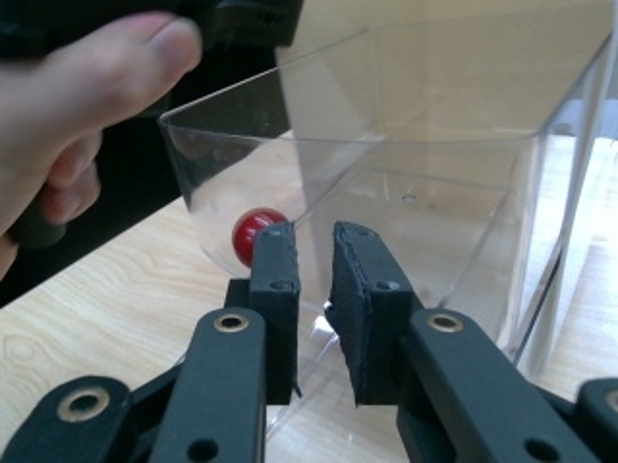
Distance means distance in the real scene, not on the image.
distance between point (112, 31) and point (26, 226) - 78 millimetres
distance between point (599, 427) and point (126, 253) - 400 millimetres
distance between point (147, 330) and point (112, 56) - 234 millimetres
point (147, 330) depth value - 297 millimetres
